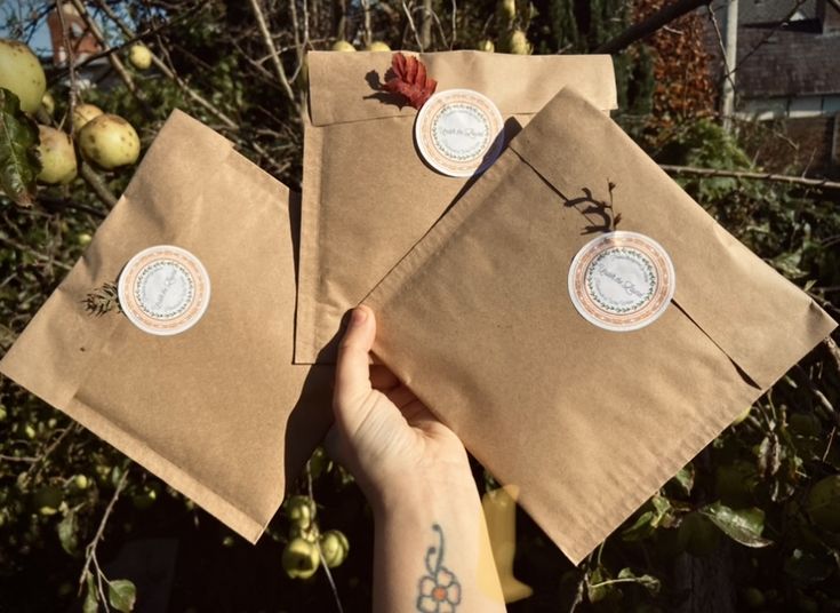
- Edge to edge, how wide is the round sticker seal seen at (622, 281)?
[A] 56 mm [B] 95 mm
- A
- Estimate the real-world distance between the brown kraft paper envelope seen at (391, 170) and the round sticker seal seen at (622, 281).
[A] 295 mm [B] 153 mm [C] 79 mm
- B
